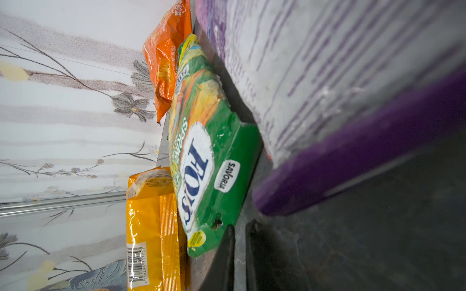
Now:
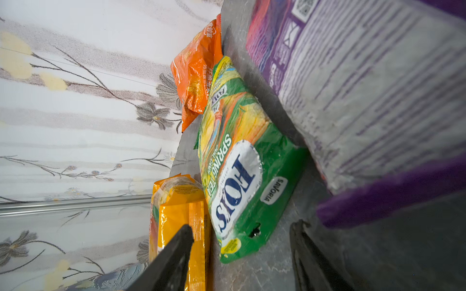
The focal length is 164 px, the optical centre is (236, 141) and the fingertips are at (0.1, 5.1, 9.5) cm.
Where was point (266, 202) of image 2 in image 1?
[221, 189]
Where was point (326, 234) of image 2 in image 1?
[282, 222]
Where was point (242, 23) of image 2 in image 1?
out of view
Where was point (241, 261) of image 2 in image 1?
[211, 254]
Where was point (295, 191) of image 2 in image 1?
[255, 177]
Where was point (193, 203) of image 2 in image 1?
[164, 195]
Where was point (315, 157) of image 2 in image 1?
[262, 134]
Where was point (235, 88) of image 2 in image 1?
[196, 67]
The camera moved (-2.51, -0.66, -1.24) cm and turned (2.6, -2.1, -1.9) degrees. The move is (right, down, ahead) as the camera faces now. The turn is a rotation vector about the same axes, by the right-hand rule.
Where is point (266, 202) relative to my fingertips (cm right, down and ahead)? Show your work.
Same point in image 1: (221, 189)
Lens distortion: small
Corrected for the turn = (221, 189) rotated by (-2.6, 2.1, 1.9) degrees = (225, 197)
Parallax in x = 225 - 266 = -41 px
Pixels from centre = 225 - 236 = -11 px
Depth = (focal length · move right - pixels from centre · move ahead) / parallax = (164 · (-2.51) - (-11) · (-1.24)) / (-41) = (-411.64 - 13.64) / (-41) = -425.28 / (-41) = 10.4 cm
Right of the camera ≈ 1.9 cm
Down from the camera ≈ 3.6 cm
Offset = (right, down, depth) - fingertips = (1.9, 3.6, 10.4) - (0.1, 5.1, 9.5) = (1.8, -1.5, 0.9) cm
Is that point where the fingertips would close? maybe
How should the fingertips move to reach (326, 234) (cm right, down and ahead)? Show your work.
Same point in image 1: (282, 222)
Lens distortion: small
Corrected for the turn = (282, 222) rotated by (-2.6, 2.1, 1.9) degrees = (287, 234)
Parallax in x = 287 - 326 = -39 px
Pixels from centre = 287 - 236 = 51 px
Depth = (focal length · move right - pixels from centre · move ahead) / parallax = (164 · (-2.51) - 51 · (-1.24)) / (-39) = (-411.64 - (-63.24)) / (-39) = -348.4 / (-39) = 8.9 cm
Right of the camera ≈ 4.9 cm
Down from the camera ≈ 4.8 cm
Offset = (right, down, depth) - fingertips = (4.9, 4.8, 8.9) - (0.1, 5.1, 9.5) = (4.8, -0.3, -0.6) cm
Is that point where the fingertips would close? maybe
